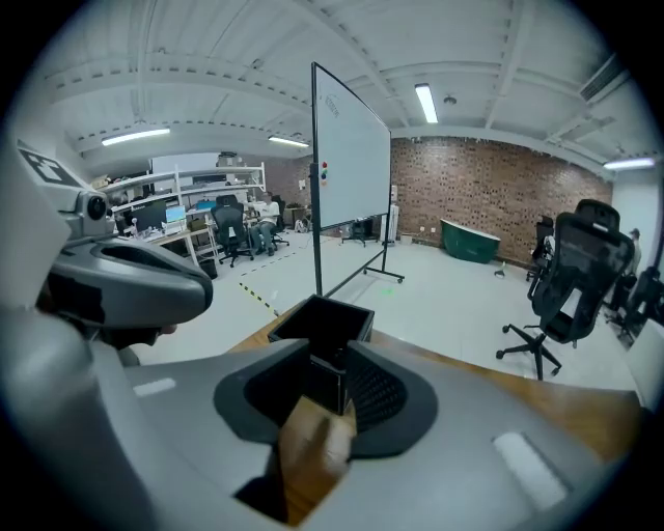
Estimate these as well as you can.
Question: Can you tell me which is farther away, the point at (200, 195) or the point at (369, 284)? Answer in a sentence.
Answer: Of the point at (200, 195) and the point at (369, 284), the one farther from the camera is the point at (200, 195).

Question: Can you tell me which is farther away, the point at (340, 286) or the point at (419, 271)? Answer in a sentence.
Answer: Of the point at (340, 286) and the point at (419, 271), the one farther from the camera is the point at (419, 271).

Question: Can you tell me which is farther away, the point at (446, 220) or the point at (296, 267)? Answer in a sentence.
Answer: Of the point at (446, 220) and the point at (296, 267), the one farther from the camera is the point at (446, 220).

Question: Please tell me the depth of the point at (449, 158) as seen from the camera. Answer in a sentence.
Answer: The distance between the lens and the point at (449, 158) is 2.44 metres.

Question: What's the as-the-crow-flies distance from the point at (419, 271) to the point at (200, 195)? Answer in a sentence.
Answer: Between the point at (419, 271) and the point at (200, 195), the distance is 5.53 metres.

